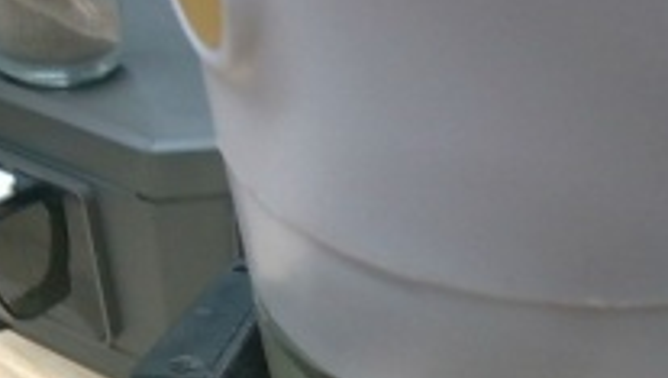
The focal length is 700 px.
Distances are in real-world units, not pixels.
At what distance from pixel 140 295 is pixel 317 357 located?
237mm

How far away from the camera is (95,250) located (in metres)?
0.289

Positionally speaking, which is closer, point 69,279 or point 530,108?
point 530,108

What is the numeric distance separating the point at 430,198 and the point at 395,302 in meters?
0.011

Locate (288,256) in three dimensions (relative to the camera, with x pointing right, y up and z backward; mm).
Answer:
(-4, -6, -63)

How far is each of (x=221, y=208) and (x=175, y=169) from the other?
24 millimetres

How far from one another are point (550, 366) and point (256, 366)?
3.9 centimetres

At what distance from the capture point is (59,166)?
0.293 metres

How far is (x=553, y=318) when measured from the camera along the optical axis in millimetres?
51

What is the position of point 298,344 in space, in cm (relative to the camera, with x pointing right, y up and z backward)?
(-0.3, -1.5, -7.0)

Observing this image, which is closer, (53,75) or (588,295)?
(588,295)

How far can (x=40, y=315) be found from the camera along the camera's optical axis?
13.20 inches

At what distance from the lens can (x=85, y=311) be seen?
0.316 metres

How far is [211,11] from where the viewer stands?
0.055 meters

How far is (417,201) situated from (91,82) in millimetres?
332

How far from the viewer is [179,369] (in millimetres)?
75

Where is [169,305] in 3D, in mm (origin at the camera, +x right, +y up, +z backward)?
(-63, -46, -285)

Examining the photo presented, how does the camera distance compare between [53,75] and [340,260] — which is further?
[53,75]

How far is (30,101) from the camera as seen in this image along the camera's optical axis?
0.969 feet

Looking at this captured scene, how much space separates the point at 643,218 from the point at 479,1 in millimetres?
18

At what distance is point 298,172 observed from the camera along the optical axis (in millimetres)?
56
